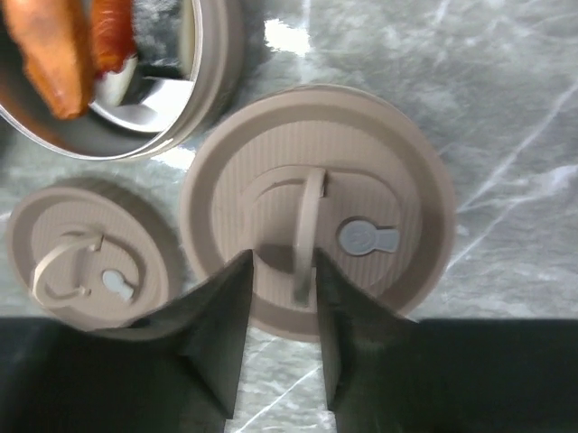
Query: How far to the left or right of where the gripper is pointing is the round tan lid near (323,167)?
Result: right by 0.6 in
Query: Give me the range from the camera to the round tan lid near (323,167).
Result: 5.6 in
